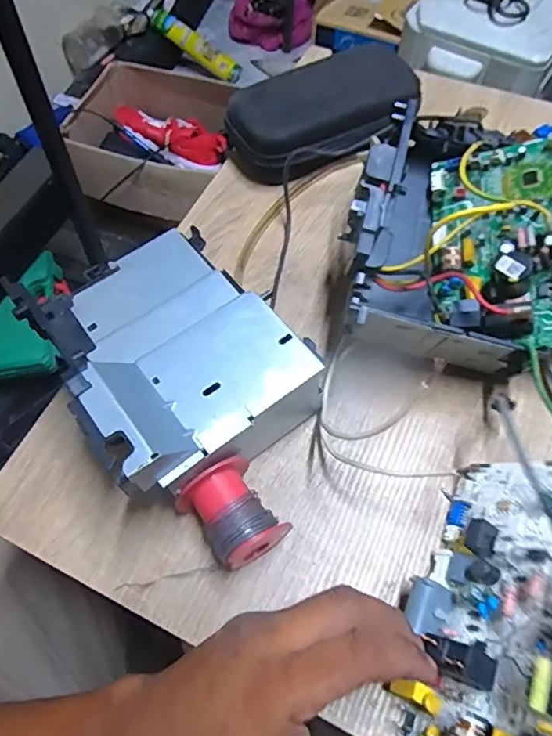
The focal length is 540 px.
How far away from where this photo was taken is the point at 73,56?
154.3 cm

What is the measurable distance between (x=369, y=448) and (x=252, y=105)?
33.0cm

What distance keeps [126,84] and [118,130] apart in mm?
113

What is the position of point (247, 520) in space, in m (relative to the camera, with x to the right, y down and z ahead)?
(-0.017, 0.091, 0.319)

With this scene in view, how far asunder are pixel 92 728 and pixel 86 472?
0.161 meters

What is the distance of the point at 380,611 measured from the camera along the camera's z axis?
0.281 metres

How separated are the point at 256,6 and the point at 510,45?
44.63 inches

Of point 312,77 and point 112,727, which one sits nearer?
point 112,727

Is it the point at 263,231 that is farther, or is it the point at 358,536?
the point at 263,231

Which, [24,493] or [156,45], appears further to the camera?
[156,45]

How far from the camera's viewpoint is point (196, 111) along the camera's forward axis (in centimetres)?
139.9

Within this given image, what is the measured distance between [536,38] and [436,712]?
1.036 meters

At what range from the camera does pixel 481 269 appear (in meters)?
0.410

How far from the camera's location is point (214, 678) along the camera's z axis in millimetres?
258

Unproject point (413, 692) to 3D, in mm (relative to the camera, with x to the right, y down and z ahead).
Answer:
(74, 177, 295)

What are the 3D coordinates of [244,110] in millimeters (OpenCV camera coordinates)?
(-29, -235, 497)

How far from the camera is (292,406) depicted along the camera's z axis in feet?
1.189

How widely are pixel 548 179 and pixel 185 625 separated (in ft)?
1.303

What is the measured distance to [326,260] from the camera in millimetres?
471

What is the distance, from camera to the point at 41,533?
359mm

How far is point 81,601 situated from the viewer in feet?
1.536

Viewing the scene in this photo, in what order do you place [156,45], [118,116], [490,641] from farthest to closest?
[156,45] > [118,116] > [490,641]

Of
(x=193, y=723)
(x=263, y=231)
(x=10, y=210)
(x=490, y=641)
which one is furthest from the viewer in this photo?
(x=10, y=210)
